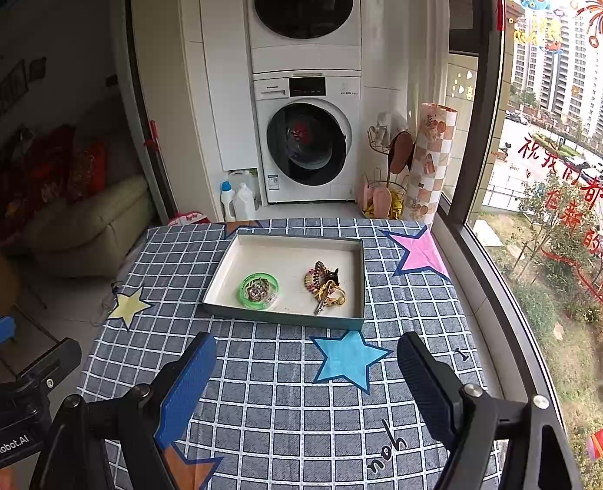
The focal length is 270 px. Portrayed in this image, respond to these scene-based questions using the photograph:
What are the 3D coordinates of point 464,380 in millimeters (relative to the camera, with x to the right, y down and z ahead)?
(268, 217, 336)

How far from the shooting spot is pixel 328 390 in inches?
14.00

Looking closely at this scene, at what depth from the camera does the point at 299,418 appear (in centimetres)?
32.4

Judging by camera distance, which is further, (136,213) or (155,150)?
(136,213)

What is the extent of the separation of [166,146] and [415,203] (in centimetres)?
126.9

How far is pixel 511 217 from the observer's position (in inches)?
37.10

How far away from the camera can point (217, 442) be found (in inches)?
11.47

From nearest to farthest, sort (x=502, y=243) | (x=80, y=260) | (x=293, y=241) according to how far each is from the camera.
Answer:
(x=293, y=241)
(x=502, y=243)
(x=80, y=260)

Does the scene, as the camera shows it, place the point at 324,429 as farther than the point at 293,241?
No

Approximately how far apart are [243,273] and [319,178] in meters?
1.054

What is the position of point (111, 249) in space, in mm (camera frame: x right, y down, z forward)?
(-950, 2, 1097)

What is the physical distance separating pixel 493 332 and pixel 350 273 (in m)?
0.858

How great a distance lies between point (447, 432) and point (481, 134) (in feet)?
4.295

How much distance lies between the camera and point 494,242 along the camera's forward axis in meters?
1.065

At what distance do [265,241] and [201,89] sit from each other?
3.675 ft

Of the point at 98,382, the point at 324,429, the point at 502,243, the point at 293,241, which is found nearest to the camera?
the point at 324,429

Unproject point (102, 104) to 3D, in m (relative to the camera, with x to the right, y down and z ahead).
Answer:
(-1.240, -0.913, 1.154)

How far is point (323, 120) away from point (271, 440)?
1331 mm

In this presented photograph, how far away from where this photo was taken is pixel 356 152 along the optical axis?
152.7cm

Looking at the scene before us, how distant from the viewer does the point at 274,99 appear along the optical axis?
1.321 meters

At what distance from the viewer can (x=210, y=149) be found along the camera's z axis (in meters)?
1.390

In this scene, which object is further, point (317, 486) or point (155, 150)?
point (155, 150)

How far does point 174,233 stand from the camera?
0.689 m
